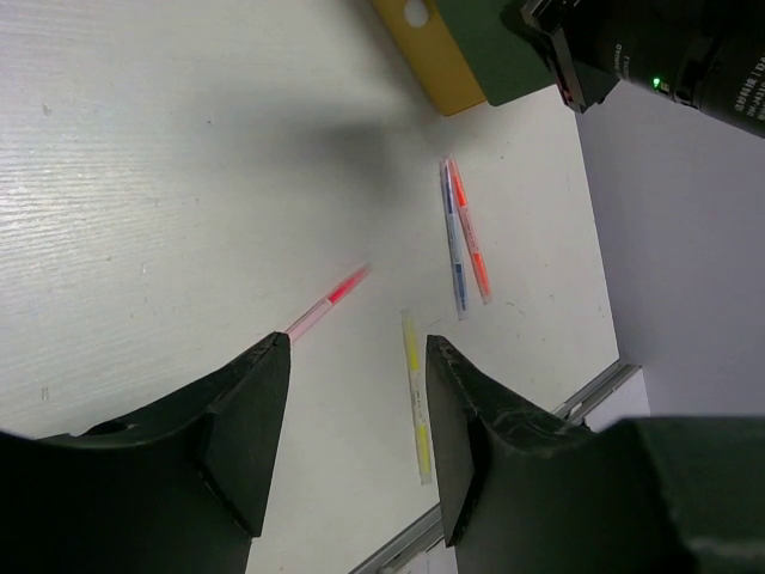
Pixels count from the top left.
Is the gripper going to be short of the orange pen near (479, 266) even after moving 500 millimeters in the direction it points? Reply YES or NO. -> NO
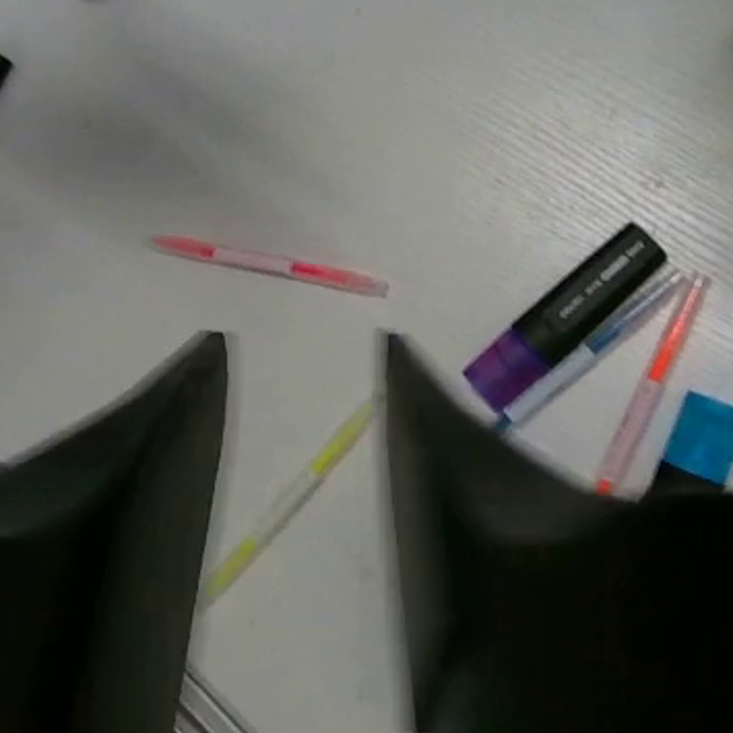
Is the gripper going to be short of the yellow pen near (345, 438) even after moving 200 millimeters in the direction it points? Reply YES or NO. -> NO
